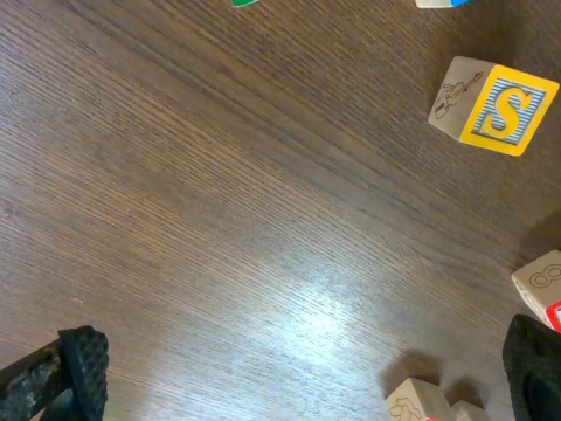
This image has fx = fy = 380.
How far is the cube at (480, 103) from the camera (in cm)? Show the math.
Real size ~ 4.1 cm
Opposite edges: (440, 91), (540, 122)
Size in the image = sqrt((540 - 440)**2 + (122 - 91)**2) = 105 px
Distance from the camera = focal length * real size / size in the image = 380 * 4.1 / 105 = 14.8 cm
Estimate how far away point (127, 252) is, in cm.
19.4
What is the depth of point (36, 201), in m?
0.176
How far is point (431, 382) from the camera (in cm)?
26.7
